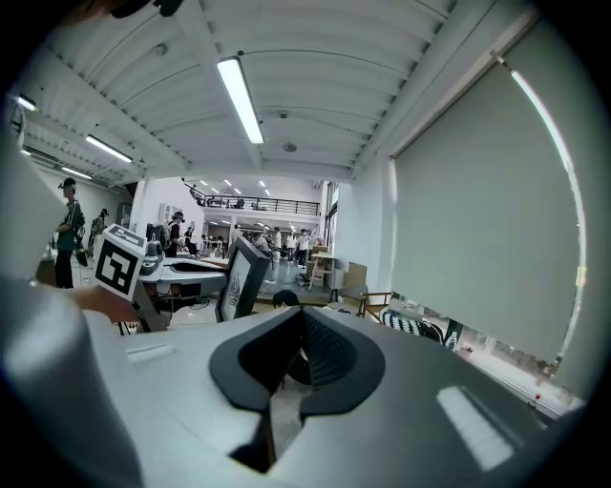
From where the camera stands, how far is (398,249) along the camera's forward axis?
1.60 meters

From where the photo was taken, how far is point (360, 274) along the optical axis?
2.17m

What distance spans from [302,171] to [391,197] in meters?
1.83

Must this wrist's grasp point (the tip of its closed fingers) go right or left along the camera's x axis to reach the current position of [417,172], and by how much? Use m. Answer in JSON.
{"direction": "right", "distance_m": 1.253}

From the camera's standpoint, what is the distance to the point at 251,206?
4965 mm

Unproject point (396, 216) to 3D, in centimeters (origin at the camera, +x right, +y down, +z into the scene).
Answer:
(118.8, -29.1, 168.4)

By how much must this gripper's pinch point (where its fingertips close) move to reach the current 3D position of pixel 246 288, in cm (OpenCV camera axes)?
(-5.5, 0.0, 3.7)

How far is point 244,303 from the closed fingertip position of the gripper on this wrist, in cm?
7.2

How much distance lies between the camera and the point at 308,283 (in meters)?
3.32

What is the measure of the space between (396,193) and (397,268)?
0.98m

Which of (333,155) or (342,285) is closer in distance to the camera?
(333,155)

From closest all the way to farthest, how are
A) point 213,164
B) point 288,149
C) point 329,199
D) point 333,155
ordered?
point 288,149 → point 333,155 → point 213,164 → point 329,199

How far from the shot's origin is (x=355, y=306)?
190.7 cm

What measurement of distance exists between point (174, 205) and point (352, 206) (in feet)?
19.15

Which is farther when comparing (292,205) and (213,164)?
(292,205)

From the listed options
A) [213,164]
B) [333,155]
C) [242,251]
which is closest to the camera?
[242,251]

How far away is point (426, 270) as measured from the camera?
1.13 meters

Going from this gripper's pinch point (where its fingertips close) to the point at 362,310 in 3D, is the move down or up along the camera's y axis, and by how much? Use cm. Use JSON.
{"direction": "down", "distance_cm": 83.4}

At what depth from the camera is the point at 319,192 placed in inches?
198.18

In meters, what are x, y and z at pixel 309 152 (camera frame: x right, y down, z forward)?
(0.085, -1.590, 2.429)

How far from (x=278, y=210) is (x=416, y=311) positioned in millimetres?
4836

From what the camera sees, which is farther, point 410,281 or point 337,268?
point 337,268

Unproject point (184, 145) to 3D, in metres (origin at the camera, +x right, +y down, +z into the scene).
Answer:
(-2.294, -1.792, 1.976)

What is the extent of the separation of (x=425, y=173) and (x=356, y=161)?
1528 mm

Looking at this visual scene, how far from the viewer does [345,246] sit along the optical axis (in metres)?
3.08

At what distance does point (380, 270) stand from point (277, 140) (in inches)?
99.14

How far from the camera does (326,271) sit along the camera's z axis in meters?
2.99
